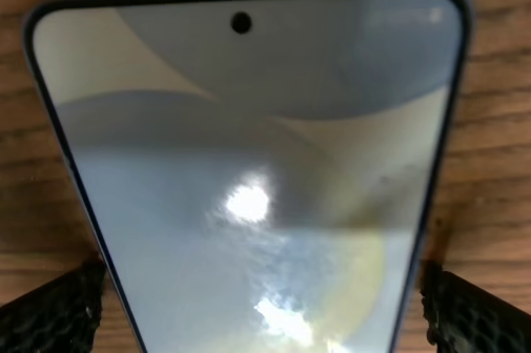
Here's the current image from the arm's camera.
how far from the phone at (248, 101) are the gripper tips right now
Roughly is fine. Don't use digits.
six centimetres

